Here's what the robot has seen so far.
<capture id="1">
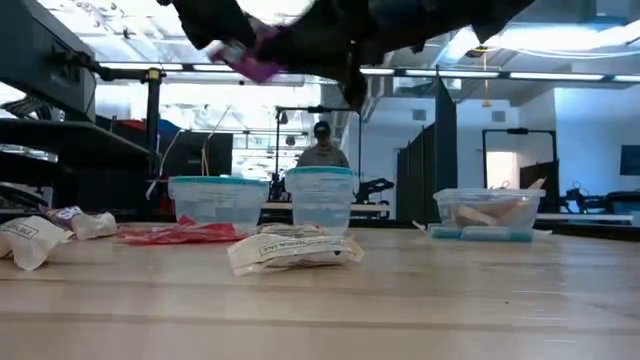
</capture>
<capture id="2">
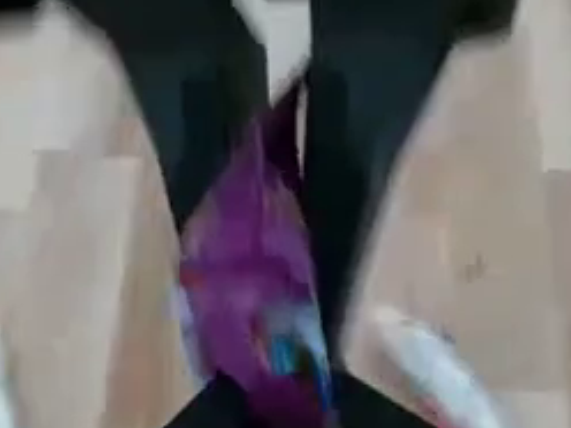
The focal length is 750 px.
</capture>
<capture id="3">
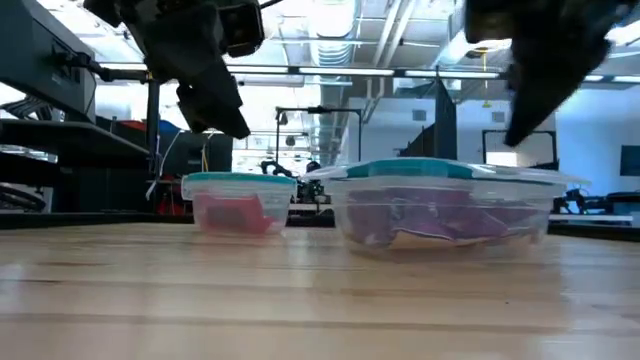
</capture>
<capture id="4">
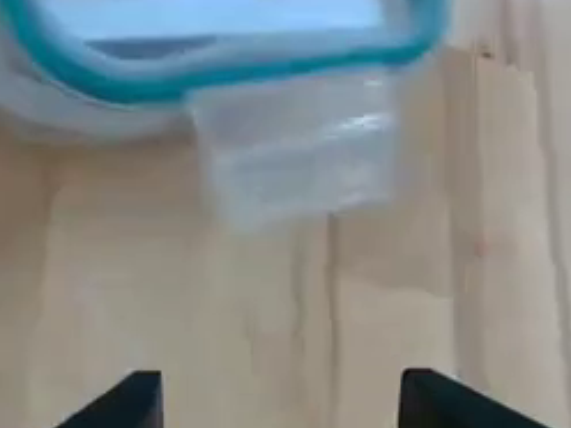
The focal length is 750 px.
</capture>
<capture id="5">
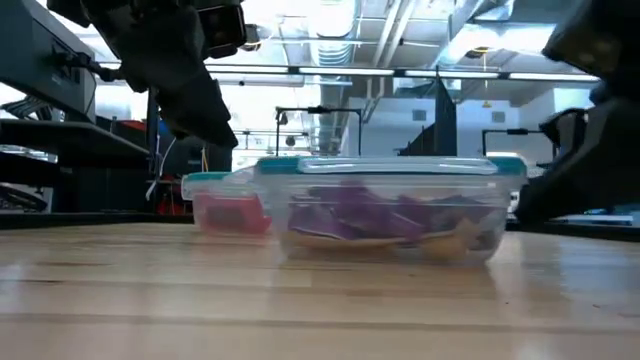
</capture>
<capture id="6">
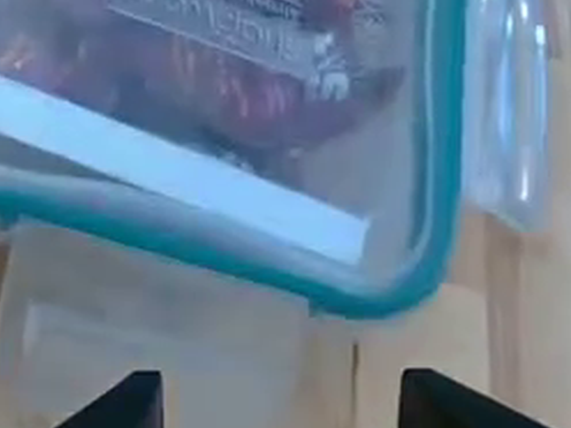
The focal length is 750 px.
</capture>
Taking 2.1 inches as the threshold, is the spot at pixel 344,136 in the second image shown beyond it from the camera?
Yep

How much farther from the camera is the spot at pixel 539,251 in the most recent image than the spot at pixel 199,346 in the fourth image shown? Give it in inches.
1.8 inches

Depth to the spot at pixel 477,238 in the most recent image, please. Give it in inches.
9.9 inches

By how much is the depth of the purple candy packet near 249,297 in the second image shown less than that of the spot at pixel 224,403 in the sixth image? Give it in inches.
3.8 inches

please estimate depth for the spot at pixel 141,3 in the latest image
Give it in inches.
9.0 inches

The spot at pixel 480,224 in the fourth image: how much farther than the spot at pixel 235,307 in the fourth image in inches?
2.0 inches

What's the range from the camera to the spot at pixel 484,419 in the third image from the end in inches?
3.4 inches

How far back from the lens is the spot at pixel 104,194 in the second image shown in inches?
12.9 inches

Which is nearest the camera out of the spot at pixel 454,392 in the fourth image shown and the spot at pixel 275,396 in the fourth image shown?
The spot at pixel 454,392 in the fourth image shown

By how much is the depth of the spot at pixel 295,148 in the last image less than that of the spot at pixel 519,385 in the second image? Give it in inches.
3.3 inches

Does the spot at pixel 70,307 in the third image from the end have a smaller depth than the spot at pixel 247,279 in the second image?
Nope

